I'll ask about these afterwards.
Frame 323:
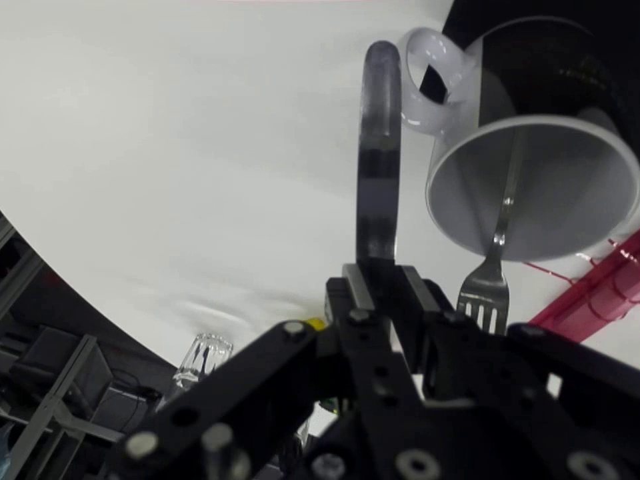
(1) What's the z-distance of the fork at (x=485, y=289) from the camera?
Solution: It's 24.7 centimeters away.
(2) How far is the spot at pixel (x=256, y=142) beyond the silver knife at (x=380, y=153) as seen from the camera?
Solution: 19.9 centimeters more distance.
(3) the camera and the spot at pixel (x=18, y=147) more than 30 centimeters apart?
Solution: yes
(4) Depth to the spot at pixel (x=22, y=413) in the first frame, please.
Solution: That's 306.2 centimeters.
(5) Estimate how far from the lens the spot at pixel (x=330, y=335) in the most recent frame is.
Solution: Approximately 12.9 centimeters.
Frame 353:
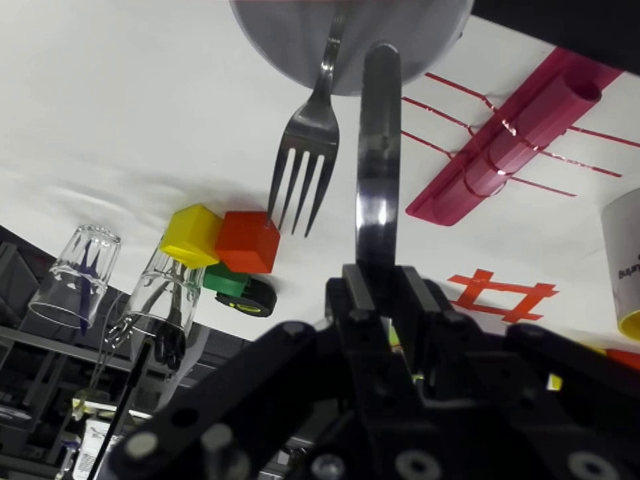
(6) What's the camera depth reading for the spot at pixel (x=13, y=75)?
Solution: 36.7 centimeters or so.
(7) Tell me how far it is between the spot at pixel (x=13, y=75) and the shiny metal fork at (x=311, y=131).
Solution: Straight line: 31.7 centimeters.
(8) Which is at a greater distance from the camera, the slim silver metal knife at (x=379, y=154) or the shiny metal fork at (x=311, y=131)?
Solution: The farther one is the shiny metal fork.
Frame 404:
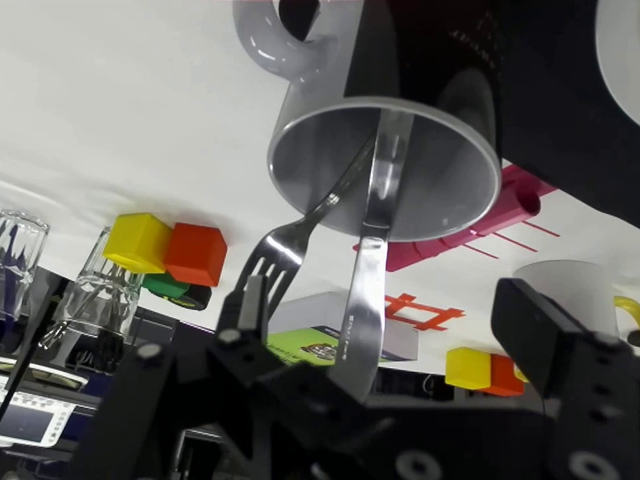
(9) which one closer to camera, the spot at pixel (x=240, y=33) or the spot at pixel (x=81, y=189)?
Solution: The spot at pixel (x=240, y=33) is closest.
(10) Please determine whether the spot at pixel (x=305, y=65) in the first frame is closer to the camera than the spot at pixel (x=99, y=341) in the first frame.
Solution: yes
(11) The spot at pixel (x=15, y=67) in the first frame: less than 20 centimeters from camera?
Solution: no
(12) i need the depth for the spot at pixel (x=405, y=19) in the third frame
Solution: That's 16.1 centimeters.
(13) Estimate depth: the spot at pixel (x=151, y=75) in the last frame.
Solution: It's 29.0 centimeters away.
